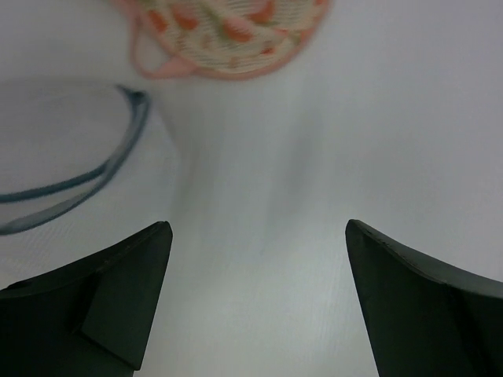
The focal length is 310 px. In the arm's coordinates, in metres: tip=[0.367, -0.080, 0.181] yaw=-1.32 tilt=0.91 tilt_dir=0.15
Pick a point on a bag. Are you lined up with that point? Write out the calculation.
Bag: pixel (234, 39)
Where the gripper would land, going straight down: (239, 213)
Error right in the picture: about -0.005 m
Error up in the picture: about 0.163 m
Picture right, in the arm's axes = (cos(yaw), sin(yaw)) = (cos(-1.32), sin(-1.32)) = (0.248, -0.969)
Picture up, in the arm's axes = (-sin(yaw), cos(yaw)) = (0.969, 0.248)
Move = error right * picture right + error up * picture up = -0.005 * (0.248, -0.969) + 0.163 * (0.969, 0.248) = (0.157, 0.045) m
New position = tip + move = (0.367, -0.080) + (0.157, 0.045) = (0.524, -0.035) m
Length of the move = sqrt(0.157^2 + 0.045^2) = 0.163 m
Lined up (within 0.02 m)? 0.163 >= 0.02, so no
